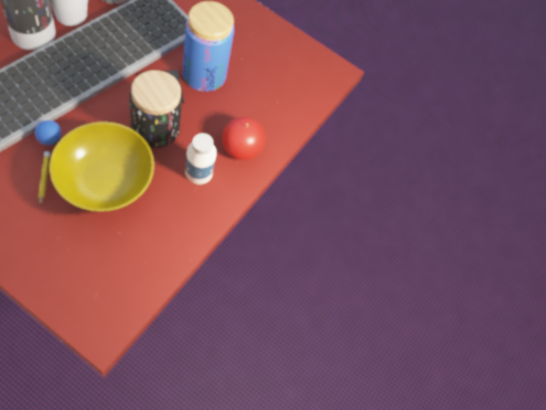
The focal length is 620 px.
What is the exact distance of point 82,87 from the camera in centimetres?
102.5

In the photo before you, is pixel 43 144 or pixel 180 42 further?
pixel 180 42

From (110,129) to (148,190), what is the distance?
11.4 cm

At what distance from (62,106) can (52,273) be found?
28.5 cm

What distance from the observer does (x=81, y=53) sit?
1.055 m

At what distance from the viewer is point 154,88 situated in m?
0.936

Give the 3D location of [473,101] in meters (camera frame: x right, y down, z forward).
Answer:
(0.736, -0.382, 2.311)

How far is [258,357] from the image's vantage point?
175.7cm

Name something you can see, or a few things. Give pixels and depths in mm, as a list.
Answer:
- keyboard (70, 70): 1037 mm
- jar (207, 45): 973 mm
- bottle (200, 159): 941 mm
- bowl (102, 166): 982 mm

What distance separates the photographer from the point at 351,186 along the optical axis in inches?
81.06

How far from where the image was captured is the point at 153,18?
43.96 inches

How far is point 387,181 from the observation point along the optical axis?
6.861 ft

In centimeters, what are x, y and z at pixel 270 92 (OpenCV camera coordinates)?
(-0.4, -20.2, 110.9)

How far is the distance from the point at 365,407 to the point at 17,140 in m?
1.219

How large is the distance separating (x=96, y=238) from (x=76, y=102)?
24.4cm

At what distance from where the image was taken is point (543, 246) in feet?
6.834
